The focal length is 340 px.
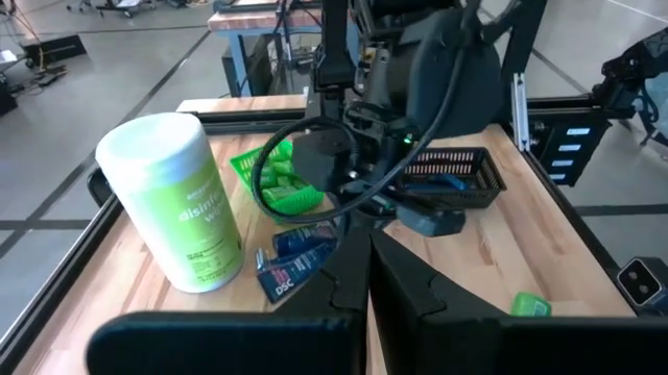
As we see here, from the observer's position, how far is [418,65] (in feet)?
0.69

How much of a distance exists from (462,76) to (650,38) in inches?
26.81

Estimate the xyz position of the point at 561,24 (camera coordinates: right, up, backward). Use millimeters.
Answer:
(2580, 1907, -3833)

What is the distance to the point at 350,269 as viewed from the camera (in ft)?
0.25

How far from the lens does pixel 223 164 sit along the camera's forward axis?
67.1 centimetres

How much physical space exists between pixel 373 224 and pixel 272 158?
35.7 centimetres

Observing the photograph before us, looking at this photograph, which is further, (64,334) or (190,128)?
(64,334)

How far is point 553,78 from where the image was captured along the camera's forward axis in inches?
111.70

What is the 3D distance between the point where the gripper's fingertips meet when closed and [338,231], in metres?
0.26

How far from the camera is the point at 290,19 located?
1610mm

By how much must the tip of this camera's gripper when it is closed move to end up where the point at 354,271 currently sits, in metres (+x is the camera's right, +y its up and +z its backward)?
(-0.006, 0.001, 0.035)

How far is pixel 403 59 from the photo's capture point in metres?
0.23

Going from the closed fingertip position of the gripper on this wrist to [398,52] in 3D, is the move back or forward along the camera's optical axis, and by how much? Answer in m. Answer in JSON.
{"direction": "forward", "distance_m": 0.131}

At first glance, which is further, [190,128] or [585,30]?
[585,30]

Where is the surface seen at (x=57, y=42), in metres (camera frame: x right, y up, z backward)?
(-3.191, 1.706, -3.841)

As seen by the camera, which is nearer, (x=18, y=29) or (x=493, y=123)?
(x=493, y=123)

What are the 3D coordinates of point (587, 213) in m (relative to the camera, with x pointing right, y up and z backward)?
(1.322, -0.119, -1.761)

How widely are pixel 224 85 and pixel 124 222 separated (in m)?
2.90

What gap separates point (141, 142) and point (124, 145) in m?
0.01

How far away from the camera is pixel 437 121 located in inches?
8.49

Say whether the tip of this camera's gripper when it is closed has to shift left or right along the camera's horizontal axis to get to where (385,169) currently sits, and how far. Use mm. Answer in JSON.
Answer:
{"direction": "right", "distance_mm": 29}

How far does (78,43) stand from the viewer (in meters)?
4.04

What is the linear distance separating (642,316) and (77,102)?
3.93 meters

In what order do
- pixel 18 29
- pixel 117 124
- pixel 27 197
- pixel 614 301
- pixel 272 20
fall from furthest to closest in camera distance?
1. pixel 18 29
2. pixel 117 124
3. pixel 27 197
4. pixel 272 20
5. pixel 614 301

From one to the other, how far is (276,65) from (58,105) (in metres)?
2.04

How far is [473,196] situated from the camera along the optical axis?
51.4cm

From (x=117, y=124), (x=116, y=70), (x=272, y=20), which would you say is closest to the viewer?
(x=272, y=20)
